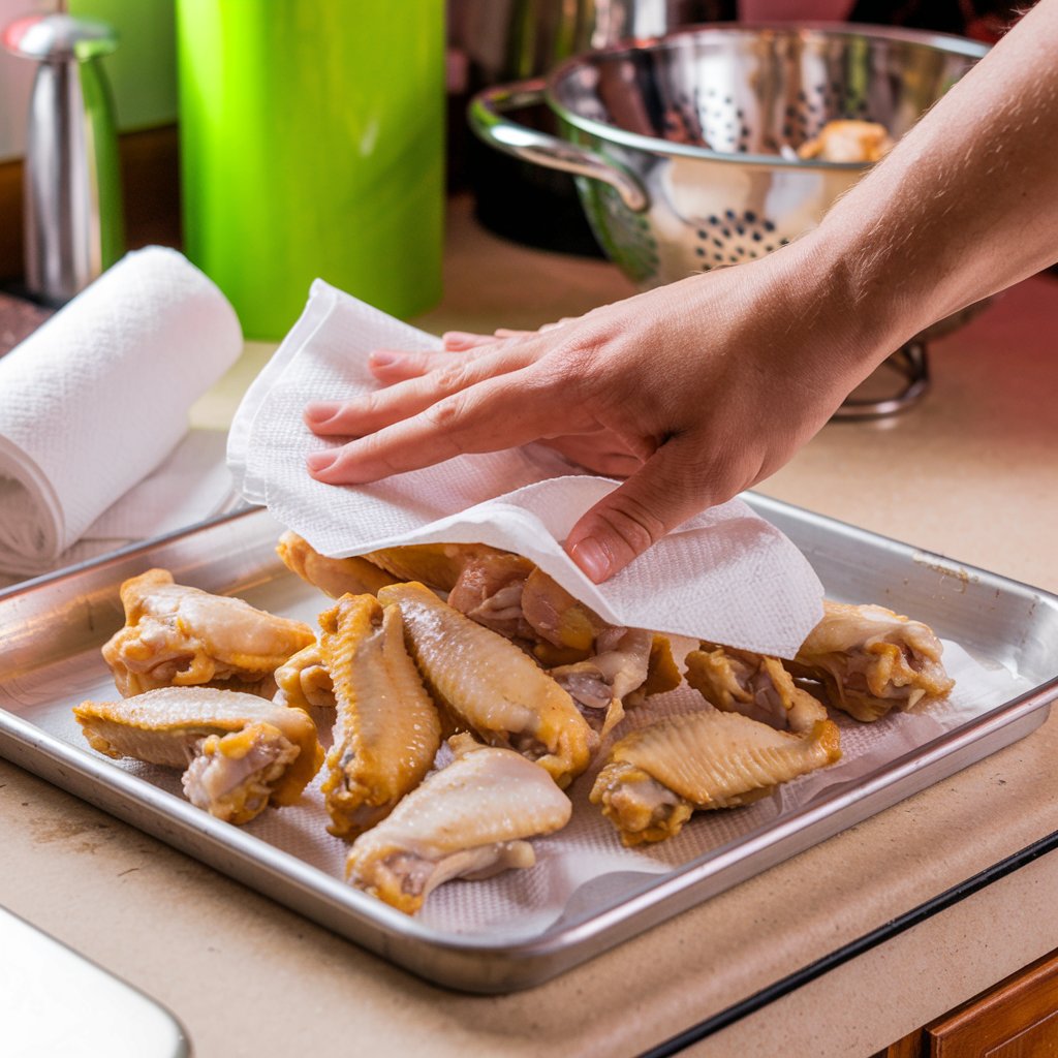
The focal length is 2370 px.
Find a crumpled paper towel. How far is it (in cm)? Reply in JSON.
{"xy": [503, 500], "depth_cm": 84.3}
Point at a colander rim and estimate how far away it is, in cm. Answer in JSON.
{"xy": [738, 29], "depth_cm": 130.5}
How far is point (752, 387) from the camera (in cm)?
83.4
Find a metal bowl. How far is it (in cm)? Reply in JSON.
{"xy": [719, 131], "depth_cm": 130.5}
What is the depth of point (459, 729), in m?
0.821
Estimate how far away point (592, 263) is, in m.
1.380
